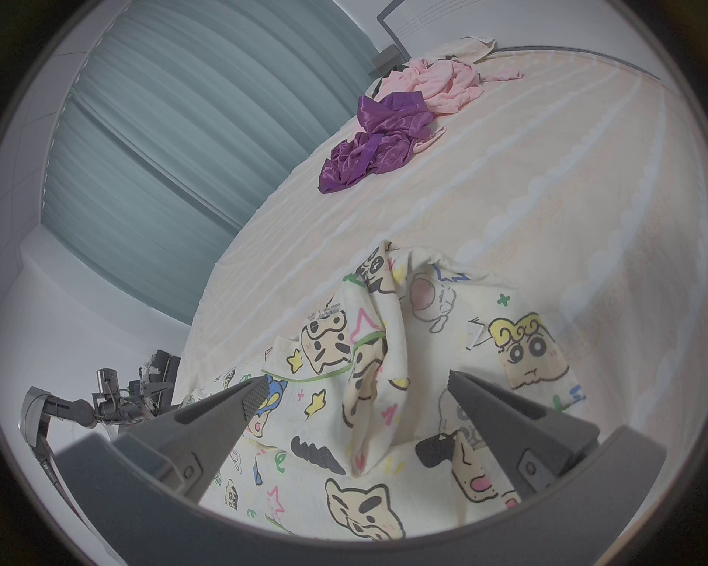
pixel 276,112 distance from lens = 976 mm
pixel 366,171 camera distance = 308 mm
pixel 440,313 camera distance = 120 mm
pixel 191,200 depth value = 1160 mm
